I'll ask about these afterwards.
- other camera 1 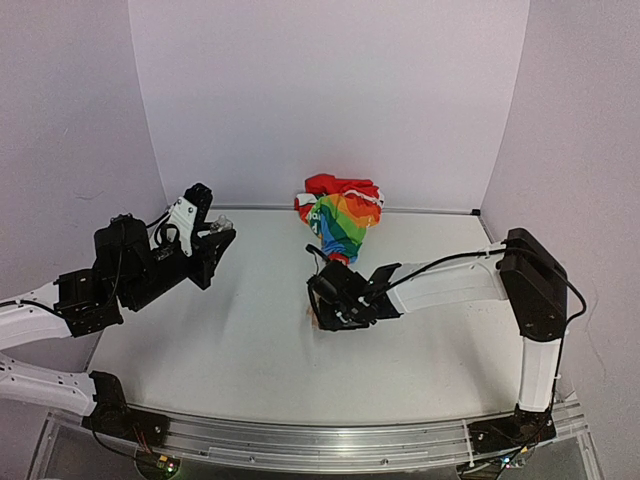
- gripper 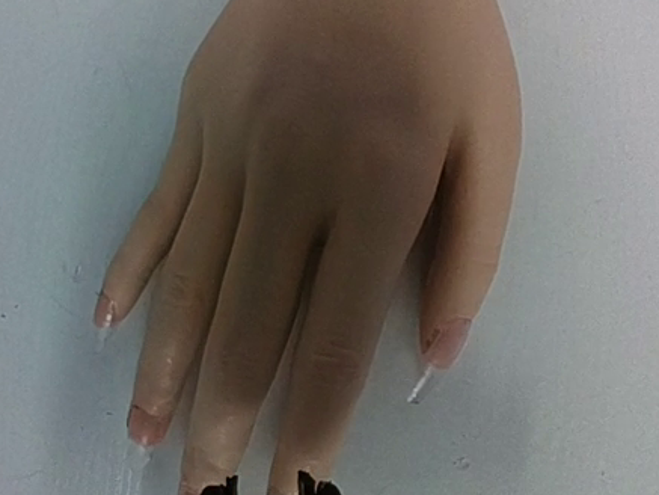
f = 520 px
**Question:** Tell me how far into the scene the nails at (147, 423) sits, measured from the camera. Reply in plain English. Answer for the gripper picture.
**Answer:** The nails at (147, 423) sits 12.5 centimeters from the camera.

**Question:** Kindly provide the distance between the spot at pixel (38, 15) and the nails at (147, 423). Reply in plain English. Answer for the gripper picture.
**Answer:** The real-world distance between the spot at pixel (38, 15) and the nails at (147, 423) is approximately 14.5 centimeters.

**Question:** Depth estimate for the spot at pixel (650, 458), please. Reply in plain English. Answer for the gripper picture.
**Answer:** Looking through the camera, the spot at pixel (650, 458) is about 12.5 centimeters away.

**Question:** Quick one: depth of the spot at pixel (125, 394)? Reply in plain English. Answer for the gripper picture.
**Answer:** The distance between the lens and the spot at pixel (125, 394) is 13.5 centimeters.

